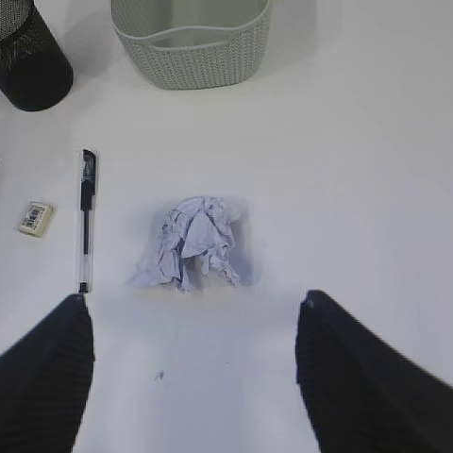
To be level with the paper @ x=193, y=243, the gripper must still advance 239 mm.
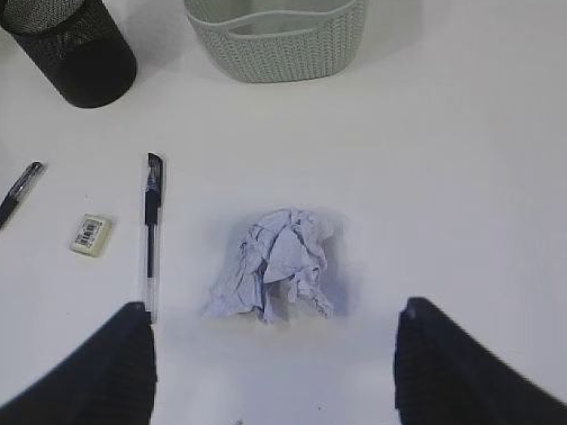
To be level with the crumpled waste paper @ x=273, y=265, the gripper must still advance 234 mm.
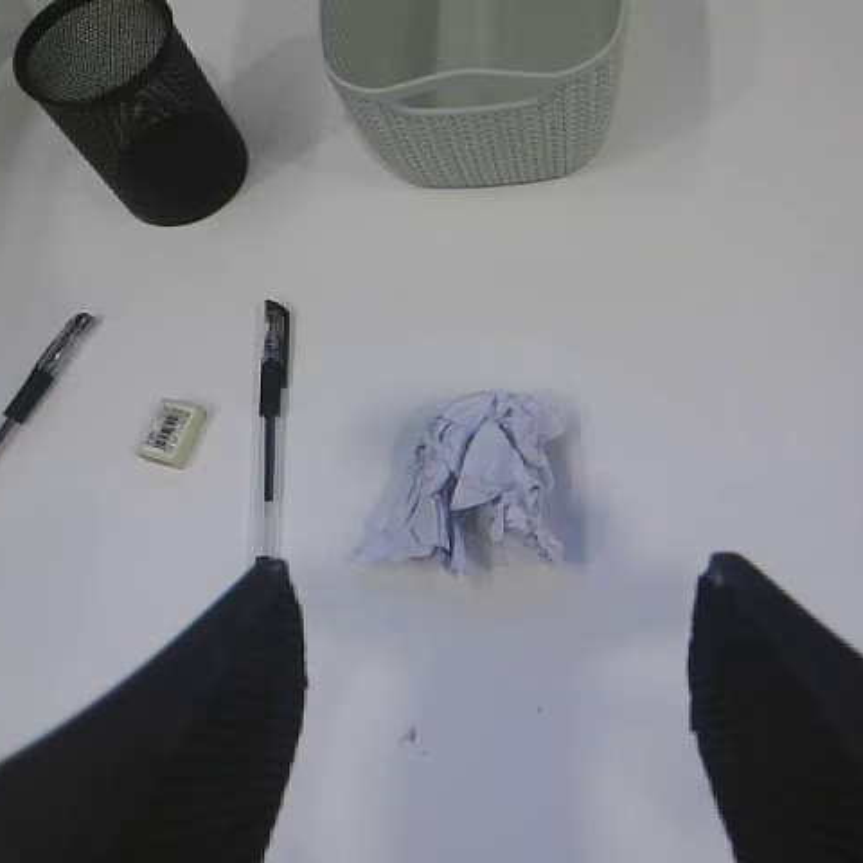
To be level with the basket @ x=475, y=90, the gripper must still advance 334 mm.
